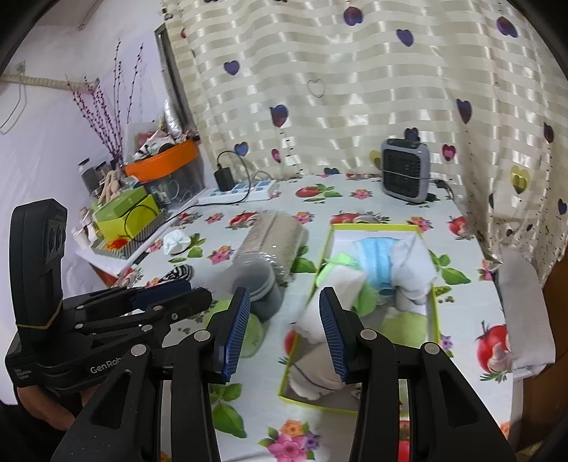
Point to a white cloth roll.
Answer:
(316, 317)

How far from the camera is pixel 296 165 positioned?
0.641 m

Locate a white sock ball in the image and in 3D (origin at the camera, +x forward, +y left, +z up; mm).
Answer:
(176, 241), at (434, 231, -7)

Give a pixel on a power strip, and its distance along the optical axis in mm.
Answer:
(241, 190), 610 mm

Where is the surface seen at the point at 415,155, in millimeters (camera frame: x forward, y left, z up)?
(350, -262, 163)

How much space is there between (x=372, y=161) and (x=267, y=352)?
54.1cm

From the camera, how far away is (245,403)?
188mm

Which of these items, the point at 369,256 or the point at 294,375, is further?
the point at 369,256

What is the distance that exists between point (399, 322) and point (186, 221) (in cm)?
58.7

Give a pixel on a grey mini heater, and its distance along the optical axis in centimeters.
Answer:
(405, 175), 39.2 centimeters

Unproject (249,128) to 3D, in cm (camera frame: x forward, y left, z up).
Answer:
(59.2, 10.0, 33.1)

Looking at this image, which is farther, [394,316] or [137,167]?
[137,167]

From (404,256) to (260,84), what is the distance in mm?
558

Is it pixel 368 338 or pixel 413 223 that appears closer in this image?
pixel 368 338

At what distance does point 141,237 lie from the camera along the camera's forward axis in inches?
22.36

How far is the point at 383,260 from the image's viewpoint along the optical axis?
253mm

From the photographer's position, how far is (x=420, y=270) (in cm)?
20.6

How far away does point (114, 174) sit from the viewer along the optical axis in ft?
2.525

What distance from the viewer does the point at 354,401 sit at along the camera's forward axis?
6.26 inches

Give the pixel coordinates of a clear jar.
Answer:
(264, 293)

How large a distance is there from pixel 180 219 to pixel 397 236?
59.1cm

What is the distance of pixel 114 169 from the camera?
932 millimetres

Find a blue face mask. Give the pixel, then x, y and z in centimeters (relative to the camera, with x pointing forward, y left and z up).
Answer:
(378, 259), at (25.9, -12.2, -2.7)
